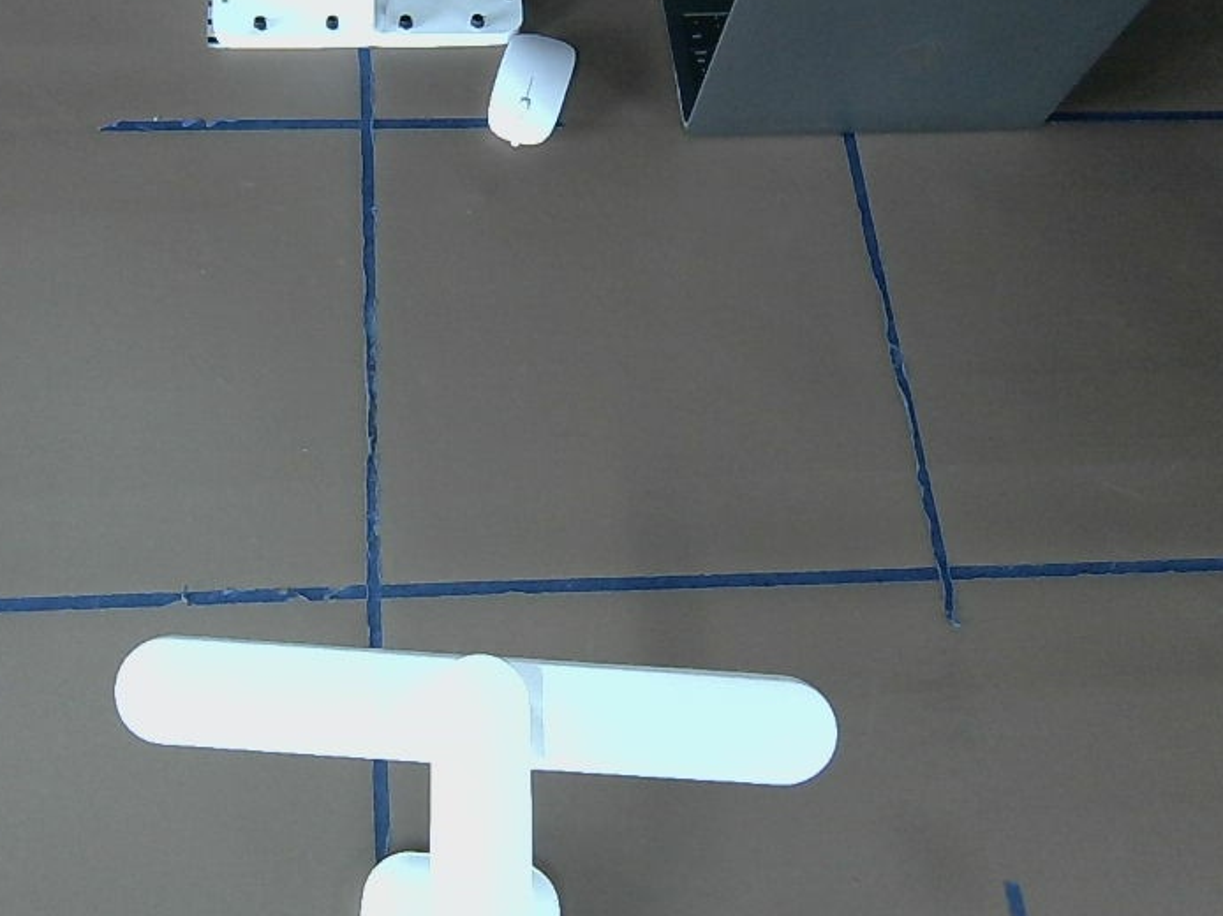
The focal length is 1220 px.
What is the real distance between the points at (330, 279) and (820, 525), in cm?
40.7
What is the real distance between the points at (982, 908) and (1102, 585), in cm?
24.8
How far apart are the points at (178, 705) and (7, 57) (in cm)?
74.2
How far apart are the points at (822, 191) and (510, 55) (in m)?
0.280
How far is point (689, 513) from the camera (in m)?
0.871
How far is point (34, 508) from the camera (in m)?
0.851
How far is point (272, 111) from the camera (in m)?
1.004
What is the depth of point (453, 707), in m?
0.462
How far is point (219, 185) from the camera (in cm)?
96.7
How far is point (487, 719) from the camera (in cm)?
46.0
